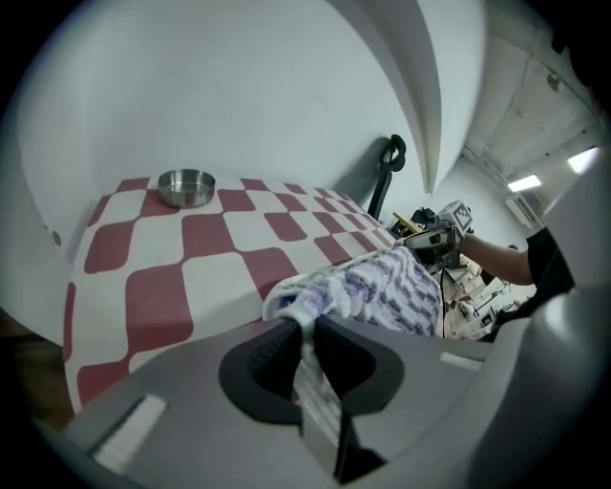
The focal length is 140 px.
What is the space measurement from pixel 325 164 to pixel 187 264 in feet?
1.853

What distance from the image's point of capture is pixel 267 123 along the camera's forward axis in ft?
1.011

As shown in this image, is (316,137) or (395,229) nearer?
(316,137)

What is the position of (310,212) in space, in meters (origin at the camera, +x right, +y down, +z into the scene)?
(0.013, -0.078, 0.360)

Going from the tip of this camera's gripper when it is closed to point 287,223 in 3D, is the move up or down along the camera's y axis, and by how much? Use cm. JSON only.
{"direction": "up", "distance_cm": 9.3}

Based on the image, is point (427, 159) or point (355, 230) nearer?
point (355, 230)

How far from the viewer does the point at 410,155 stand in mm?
913

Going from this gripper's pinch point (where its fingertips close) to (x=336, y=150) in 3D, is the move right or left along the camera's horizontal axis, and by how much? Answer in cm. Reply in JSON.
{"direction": "right", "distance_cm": 11.5}

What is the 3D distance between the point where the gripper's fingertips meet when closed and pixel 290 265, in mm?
103

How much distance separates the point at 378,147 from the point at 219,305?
898 millimetres

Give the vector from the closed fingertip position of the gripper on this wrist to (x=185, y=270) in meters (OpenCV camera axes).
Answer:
(-0.140, -0.023, 0.020)

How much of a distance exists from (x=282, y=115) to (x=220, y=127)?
16.6 centimetres

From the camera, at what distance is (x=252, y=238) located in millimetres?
211

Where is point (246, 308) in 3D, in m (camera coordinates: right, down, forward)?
(-0.061, 0.068, 0.136)

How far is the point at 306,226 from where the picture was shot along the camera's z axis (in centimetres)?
30.1

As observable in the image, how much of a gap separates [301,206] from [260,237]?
0.575ft

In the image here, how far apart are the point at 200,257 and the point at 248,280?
65 millimetres

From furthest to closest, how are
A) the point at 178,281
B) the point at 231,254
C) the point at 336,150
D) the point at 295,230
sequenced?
the point at 336,150 > the point at 295,230 > the point at 231,254 > the point at 178,281

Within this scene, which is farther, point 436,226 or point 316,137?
point 316,137

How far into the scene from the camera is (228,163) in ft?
1.068

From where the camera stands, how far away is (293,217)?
1.005 feet

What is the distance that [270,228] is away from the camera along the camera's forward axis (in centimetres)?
24.6

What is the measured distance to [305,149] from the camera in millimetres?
434

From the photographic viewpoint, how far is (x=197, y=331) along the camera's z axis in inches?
3.84

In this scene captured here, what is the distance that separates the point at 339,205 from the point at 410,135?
2.859 feet

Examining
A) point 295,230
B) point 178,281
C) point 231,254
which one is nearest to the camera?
point 178,281

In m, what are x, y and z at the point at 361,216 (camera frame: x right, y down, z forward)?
(0.214, -0.103, 0.529)
